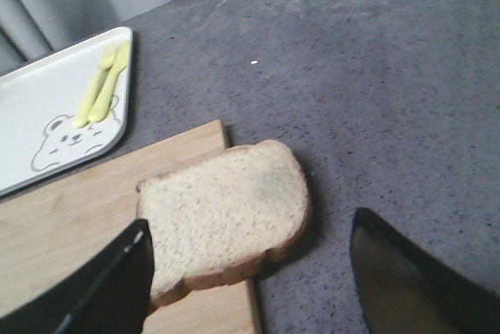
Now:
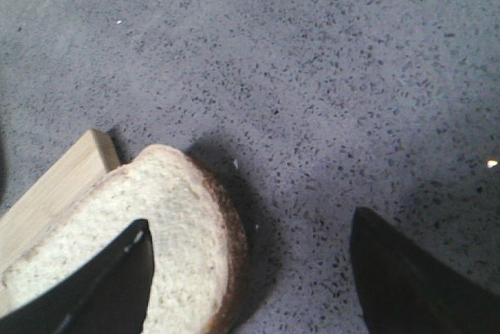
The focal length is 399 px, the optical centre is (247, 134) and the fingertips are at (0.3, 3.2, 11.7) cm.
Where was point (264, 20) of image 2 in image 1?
[359, 98]
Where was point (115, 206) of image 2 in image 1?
[235, 166]
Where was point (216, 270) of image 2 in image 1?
[295, 217]
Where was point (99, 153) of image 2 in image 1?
[222, 135]
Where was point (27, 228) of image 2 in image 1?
[152, 164]
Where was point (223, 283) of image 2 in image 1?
[298, 225]
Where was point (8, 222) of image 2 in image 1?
[137, 156]
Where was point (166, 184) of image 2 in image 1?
[273, 164]
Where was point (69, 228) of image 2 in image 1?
[198, 169]
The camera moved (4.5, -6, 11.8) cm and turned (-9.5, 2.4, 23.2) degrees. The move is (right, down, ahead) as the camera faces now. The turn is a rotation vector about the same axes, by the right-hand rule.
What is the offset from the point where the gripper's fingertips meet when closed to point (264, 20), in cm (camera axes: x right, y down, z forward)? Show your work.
In image 1: (359, 98)
Lens distortion: small
With the camera's turn undone = (359, 98) rotated by (9.5, -2.4, -23.2) degrees = (308, -8)
Shift in x = 308 − 264 = 44 px
Pixels from centre = 308 − 247 = 61 px
Depth = (focal length × move right − pixels from centre × move ahead) ÷ shift = (399 × 4.5 − 61 × 11.8) ÷ 44 = (1795.5 − 719.8) ÷ 44 = 1075.7 ÷ 44 = 24.4 cm
Right of the camera = (x − centre x) × depth ÷ focal length = (264 − 247) × 24.4 ÷ 399 = 1.0 cm
Down from the camera = (y − centre y) × depth ÷ focal length = (20 − 134) × 24.4 ÷ 399 = -7.0 cm
From the fingertips = (right, down, depth) − fingertips = (1.0, -7.0, 24.4) − (0.3, 3.2, 11.7) = (0.7, -10.2, 12.7) cm
Would the fingertips close on that exact spot? no
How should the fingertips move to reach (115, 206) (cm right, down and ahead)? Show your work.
In image 1: (235, 166)
Lens distortion: small
With the camera's turn undone = (235, 166) rotated by (9.5, -2.4, -23.2) degrees = (219, 107)
Shift in x = 219 − 115 = 104 px
Pixels from centre = 219 − 247 = -28 px
Depth = (focal length × move right − pixels from centre × move ahead) ÷ shift = (399 × 4.5 − (-28) × 11.8) ÷ 104 = (1795.5 − (-330.4)) ÷ 104 = 2125.9 ÷ 104 = 20.4 cm
Right of the camera = (x − centre x) × depth ÷ focal length = (115 − 247) × 20.4 ÷ 399 = -6.7 cm
Down from the camera = (y − centre y) × depth ÷ focal length = (206 − 134) × 20.4 ÷ 399 = 3.7 cm
From the fingertips = (right, down, depth) − fingertips = (-6.7, 3.7, 20.4) − (0.3, 3.2, 11.7) = (-7.0, 0.5, 8.7) cm
Would the fingertips close on that exact spot? no
